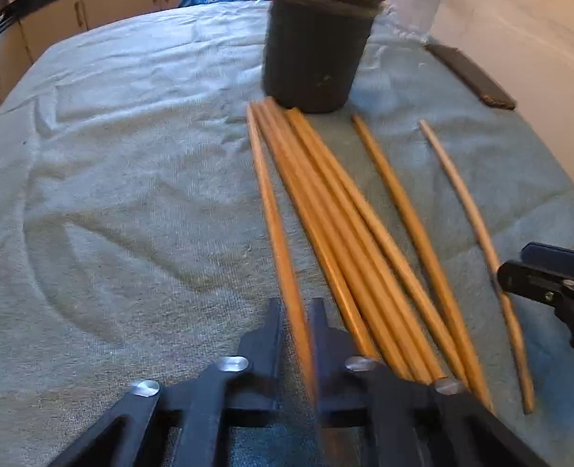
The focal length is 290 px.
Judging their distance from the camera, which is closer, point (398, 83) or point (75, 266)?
point (75, 266)

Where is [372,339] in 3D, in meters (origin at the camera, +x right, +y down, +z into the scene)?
(0.040, 0.049, 0.124)

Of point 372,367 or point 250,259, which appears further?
point 250,259

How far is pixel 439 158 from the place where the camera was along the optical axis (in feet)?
0.663

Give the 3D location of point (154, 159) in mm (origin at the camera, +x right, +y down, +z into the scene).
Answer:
(-87, -48, 171)

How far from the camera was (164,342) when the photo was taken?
0.381 ft

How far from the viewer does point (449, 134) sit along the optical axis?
0.223 meters

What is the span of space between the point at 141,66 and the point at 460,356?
36.1cm

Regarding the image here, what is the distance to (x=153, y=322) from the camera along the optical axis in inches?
4.73

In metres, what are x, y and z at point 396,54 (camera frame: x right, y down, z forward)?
(0.141, -0.234, 0.307)

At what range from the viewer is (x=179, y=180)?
16.4cm

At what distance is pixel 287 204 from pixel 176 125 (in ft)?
0.347

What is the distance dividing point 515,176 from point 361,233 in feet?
0.649

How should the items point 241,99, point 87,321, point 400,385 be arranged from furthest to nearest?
point 241,99 > point 87,321 > point 400,385

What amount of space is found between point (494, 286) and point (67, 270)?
253 mm

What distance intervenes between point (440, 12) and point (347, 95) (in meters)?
0.585

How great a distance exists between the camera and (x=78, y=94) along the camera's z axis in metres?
0.211

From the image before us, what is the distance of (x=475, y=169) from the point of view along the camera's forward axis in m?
0.203

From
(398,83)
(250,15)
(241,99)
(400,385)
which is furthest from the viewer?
(250,15)

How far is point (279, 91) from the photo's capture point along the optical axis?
20.2cm

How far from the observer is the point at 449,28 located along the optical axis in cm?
46.9

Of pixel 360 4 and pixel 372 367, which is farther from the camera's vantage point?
pixel 360 4

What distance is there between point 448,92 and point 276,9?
235 millimetres
